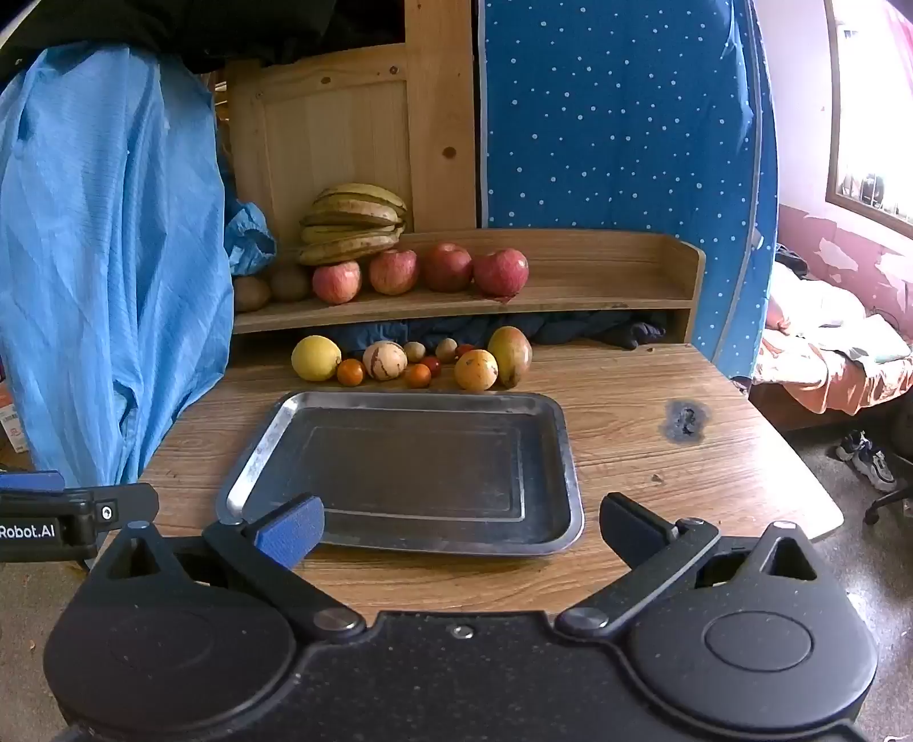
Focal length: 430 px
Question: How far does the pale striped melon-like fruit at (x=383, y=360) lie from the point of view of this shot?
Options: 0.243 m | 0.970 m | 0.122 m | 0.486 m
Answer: 0.486 m

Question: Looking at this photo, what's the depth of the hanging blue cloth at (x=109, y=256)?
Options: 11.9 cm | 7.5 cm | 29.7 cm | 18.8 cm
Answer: 29.7 cm

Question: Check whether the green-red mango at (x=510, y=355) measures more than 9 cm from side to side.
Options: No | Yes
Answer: No

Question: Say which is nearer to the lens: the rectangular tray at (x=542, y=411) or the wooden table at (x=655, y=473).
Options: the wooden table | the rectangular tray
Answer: the wooden table

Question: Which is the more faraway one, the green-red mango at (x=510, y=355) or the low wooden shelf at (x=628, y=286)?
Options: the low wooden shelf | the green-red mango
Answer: the low wooden shelf

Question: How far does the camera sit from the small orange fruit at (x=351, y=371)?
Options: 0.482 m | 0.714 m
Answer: 0.482 m

